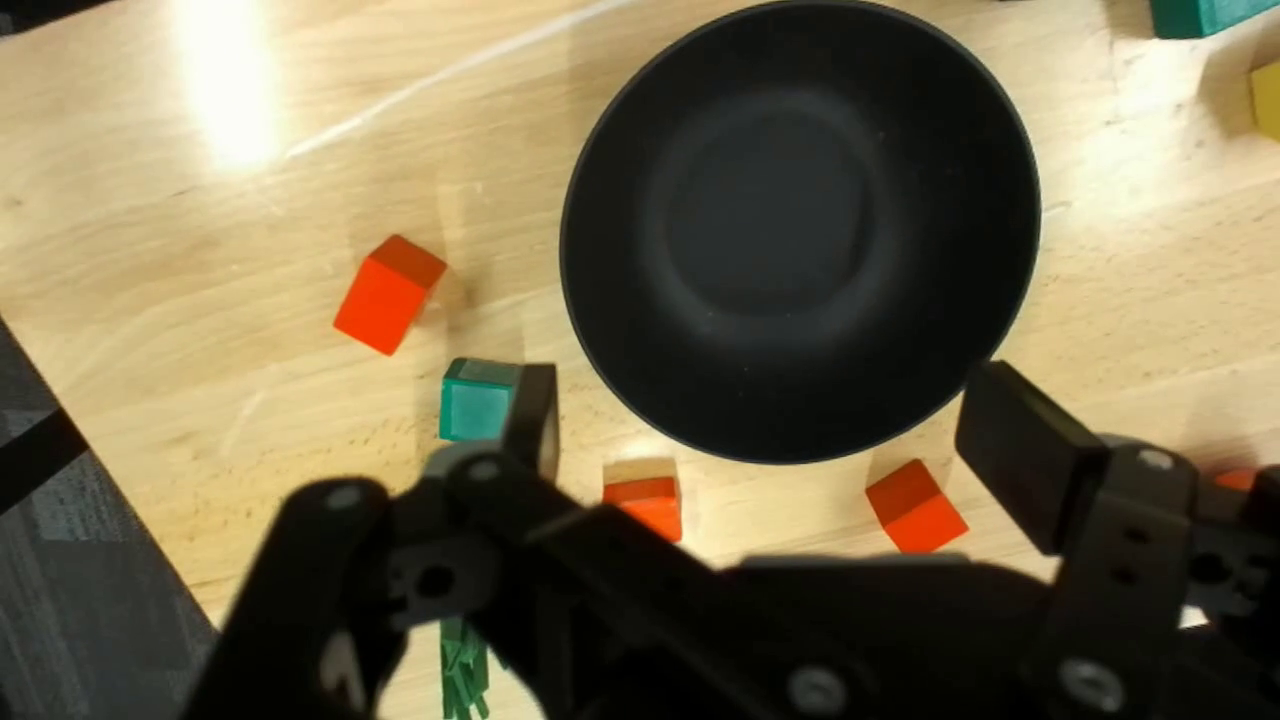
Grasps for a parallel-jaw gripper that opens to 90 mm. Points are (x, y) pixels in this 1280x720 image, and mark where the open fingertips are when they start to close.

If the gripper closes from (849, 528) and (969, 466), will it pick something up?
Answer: Yes

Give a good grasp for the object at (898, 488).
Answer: [[842, 494], [975, 484]]

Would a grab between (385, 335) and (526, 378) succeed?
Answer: No

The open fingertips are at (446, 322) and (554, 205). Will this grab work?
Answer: No

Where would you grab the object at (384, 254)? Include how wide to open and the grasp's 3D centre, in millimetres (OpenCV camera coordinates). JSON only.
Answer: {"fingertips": [[348, 257], [451, 314]], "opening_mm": 50, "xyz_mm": [-107, -34, 325]}

